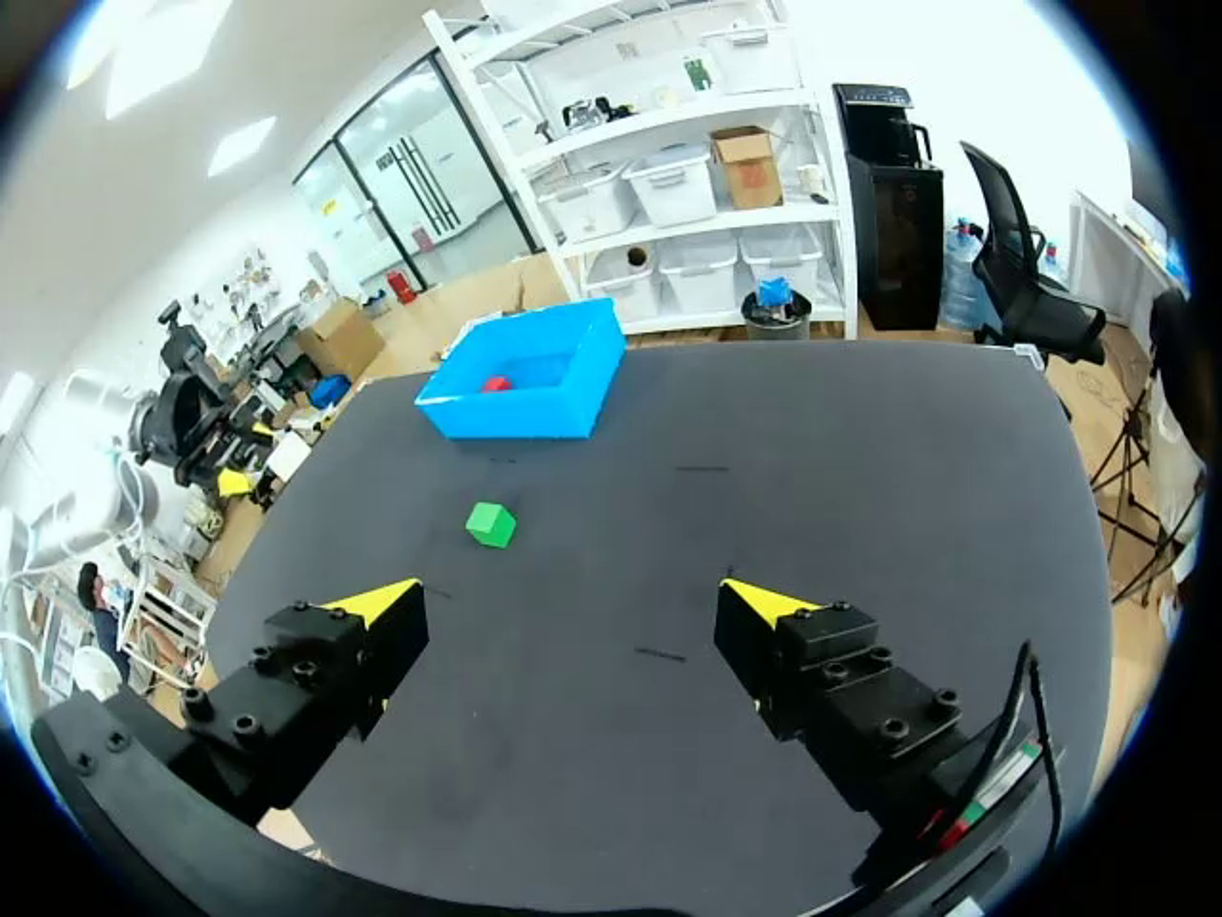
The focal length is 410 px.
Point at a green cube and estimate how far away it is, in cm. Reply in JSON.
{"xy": [489, 524], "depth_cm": 34.9}
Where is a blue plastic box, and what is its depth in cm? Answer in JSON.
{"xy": [558, 354], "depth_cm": 54.5}
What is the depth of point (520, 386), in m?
0.530
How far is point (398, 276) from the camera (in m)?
3.637
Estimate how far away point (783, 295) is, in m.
1.202
